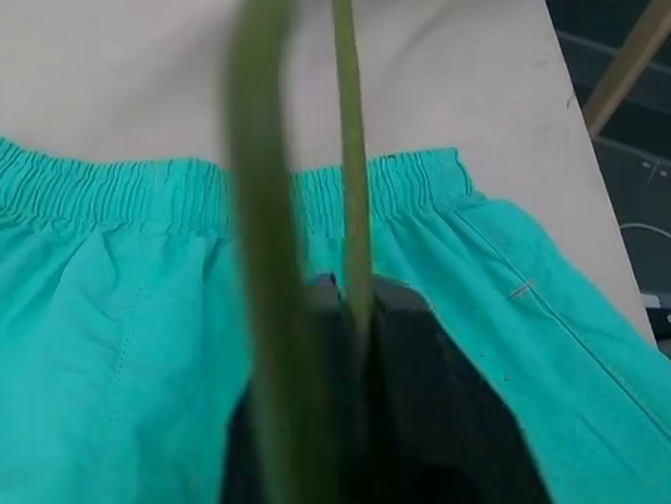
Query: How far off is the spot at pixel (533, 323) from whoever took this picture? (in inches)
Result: 8.2 inches
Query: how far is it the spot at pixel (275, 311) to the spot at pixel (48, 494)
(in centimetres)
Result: 10.2 centimetres
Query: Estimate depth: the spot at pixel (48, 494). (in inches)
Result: 6.2 inches
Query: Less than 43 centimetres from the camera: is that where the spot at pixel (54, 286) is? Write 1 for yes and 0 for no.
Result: 1
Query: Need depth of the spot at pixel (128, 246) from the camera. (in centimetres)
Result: 20.3 centimetres
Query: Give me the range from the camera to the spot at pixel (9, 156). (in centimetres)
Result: 21.7 centimetres
